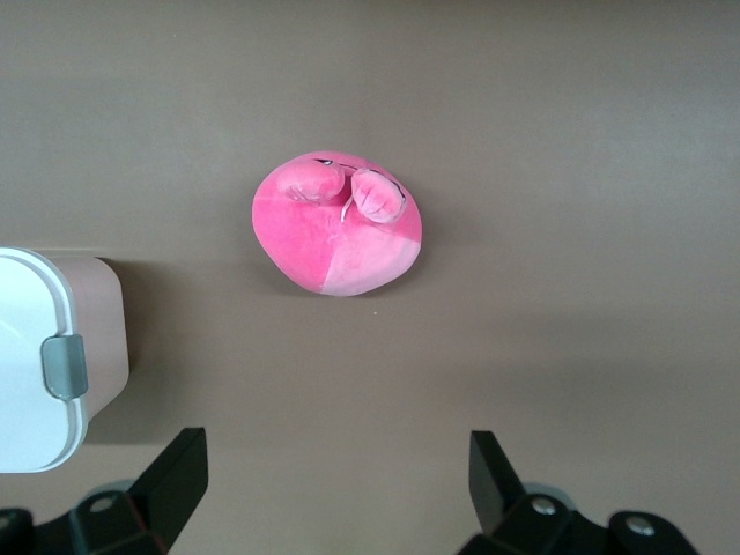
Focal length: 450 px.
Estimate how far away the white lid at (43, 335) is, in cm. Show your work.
True size ≈ 21.6 cm
Endpoints: (43, 258), (43, 470)
Apparent size = 470 - 258 = 212 px
Distance = focal length * true size / apparent size = 450 * 21.6 / 212 = 45.8 cm
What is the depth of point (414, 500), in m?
0.62
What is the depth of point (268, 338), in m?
0.59
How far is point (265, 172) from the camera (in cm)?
56.0
